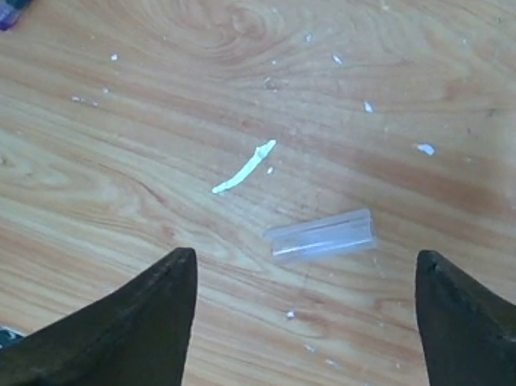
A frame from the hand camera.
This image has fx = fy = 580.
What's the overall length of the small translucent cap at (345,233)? ~4.0 centimetres.
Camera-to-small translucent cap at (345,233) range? ~21.5 centimetres.
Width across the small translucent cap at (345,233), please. ~1.4 centimetres.
